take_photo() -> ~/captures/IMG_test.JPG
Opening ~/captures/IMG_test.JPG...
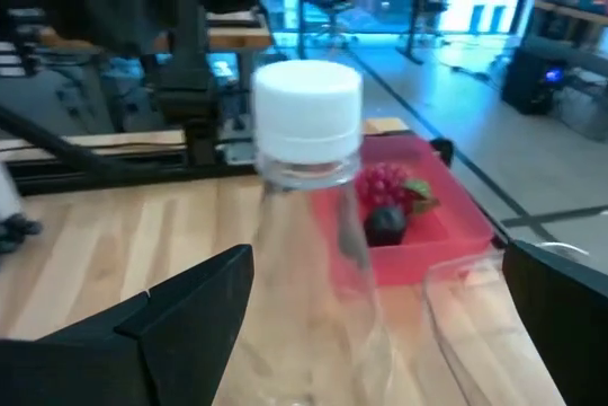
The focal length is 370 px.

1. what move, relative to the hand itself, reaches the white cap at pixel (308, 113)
It's 0.8 in left, 1.7 in up and 0.1 in back.
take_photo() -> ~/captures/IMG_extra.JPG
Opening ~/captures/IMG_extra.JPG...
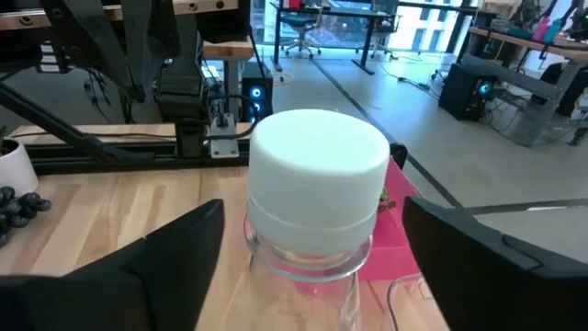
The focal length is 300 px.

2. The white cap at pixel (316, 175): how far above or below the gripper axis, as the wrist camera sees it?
You need 1.4 in up.
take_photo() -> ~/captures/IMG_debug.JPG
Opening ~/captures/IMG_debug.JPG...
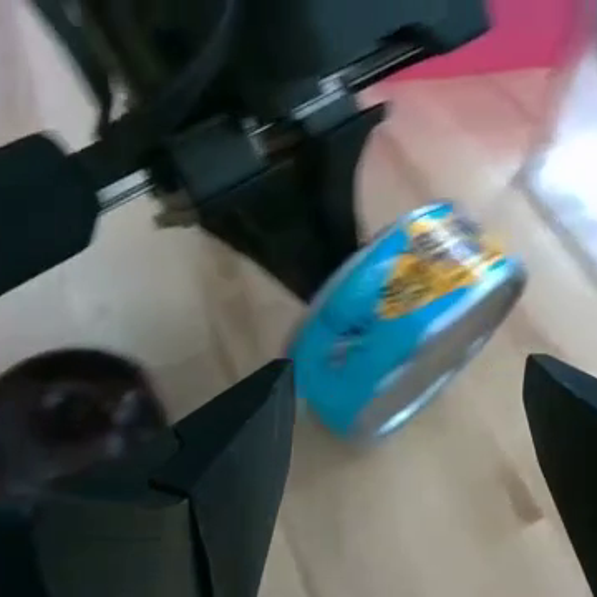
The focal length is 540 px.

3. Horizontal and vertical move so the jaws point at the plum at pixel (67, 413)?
About 3.8 in left and 1.1 in down.
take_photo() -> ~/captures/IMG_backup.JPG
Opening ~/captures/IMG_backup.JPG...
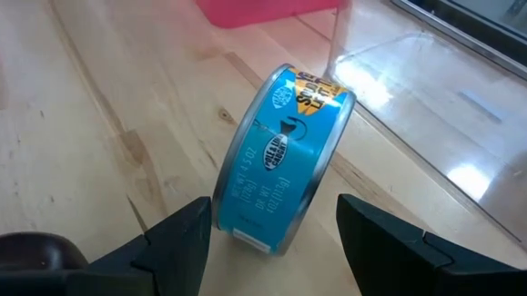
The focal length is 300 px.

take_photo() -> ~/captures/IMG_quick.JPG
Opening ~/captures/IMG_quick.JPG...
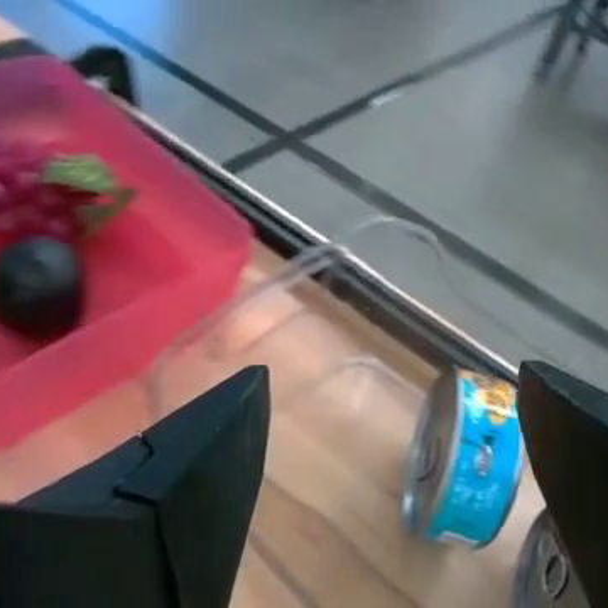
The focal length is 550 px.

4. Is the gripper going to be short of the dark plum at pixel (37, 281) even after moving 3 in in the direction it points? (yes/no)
yes
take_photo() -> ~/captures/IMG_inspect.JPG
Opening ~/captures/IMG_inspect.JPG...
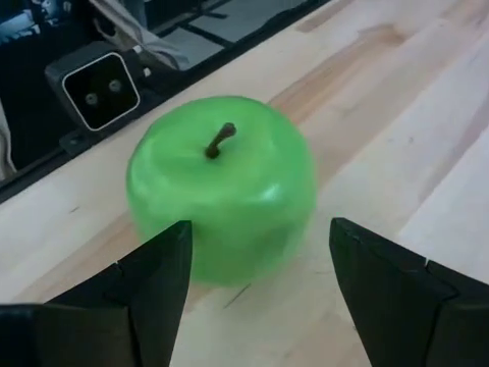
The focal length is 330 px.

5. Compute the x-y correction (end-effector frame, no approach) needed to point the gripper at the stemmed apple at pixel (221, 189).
Jog 0.6 in left and 0.5 in up.
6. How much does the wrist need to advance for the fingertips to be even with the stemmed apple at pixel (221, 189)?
Still 0.4 in.
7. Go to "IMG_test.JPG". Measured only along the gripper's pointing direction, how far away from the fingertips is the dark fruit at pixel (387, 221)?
That'd be 12.1 in.
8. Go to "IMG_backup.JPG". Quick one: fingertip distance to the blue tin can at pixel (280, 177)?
My estimate: 0.5 in.
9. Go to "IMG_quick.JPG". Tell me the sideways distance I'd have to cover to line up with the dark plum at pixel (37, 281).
About 7.2 in left.
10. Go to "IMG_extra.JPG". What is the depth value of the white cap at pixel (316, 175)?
Looks like 2.1 in.
